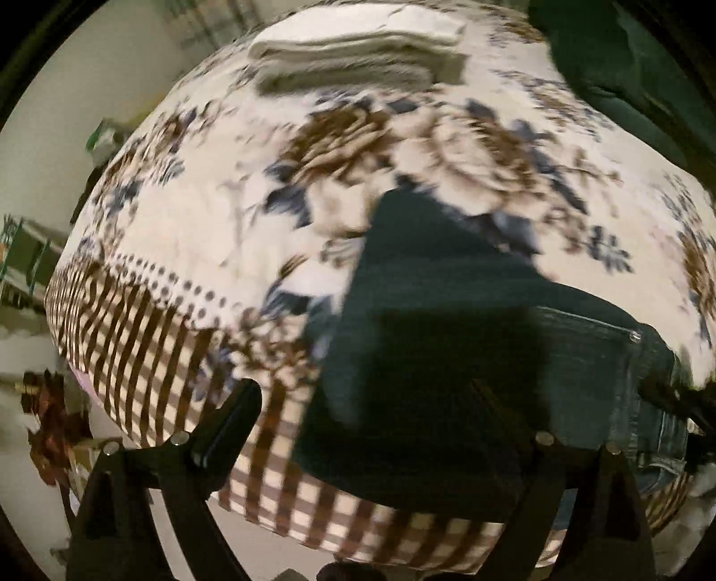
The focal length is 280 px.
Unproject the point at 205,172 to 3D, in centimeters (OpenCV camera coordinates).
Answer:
(-20.8, -17.2, 29.4)

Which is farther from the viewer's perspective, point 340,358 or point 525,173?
point 525,173

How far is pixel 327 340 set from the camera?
0.20 meters

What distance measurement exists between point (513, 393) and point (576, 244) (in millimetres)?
159

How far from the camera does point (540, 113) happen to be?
0.27 metres

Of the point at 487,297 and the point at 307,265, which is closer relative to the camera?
the point at 487,297

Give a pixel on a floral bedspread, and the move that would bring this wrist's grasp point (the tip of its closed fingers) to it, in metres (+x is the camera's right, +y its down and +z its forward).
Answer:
(224, 215), offset (-0.148, -0.128, 0.129)

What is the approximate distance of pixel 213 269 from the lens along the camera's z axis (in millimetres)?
239

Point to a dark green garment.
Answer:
(627, 81)

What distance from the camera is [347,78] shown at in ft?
1.00

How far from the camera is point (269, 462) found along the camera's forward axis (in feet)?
0.57

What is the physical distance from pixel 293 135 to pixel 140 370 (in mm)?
329

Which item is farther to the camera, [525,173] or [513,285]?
[525,173]

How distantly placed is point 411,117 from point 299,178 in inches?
6.37

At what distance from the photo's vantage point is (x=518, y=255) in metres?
0.20

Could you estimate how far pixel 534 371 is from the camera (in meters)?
0.17

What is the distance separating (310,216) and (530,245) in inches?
7.96

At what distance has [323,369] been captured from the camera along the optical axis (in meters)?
0.19

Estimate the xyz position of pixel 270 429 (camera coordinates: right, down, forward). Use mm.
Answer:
(-69, 99, 184)
